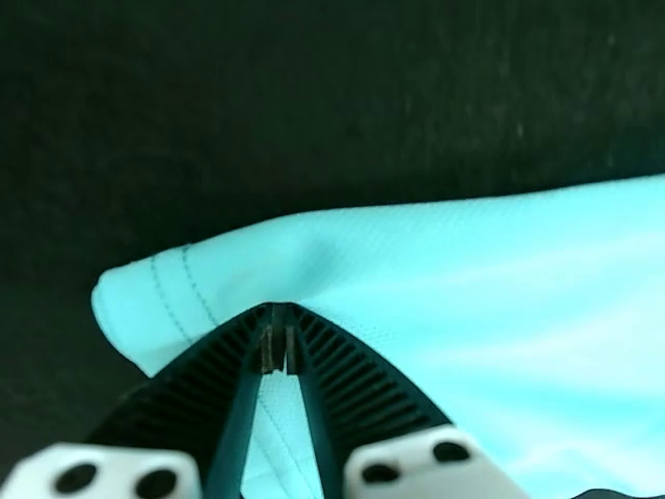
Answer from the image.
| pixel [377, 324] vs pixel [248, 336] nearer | pixel [248, 336] |
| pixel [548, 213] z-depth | 12.4 centimetres |
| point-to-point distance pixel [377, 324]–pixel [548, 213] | 5.4 centimetres |
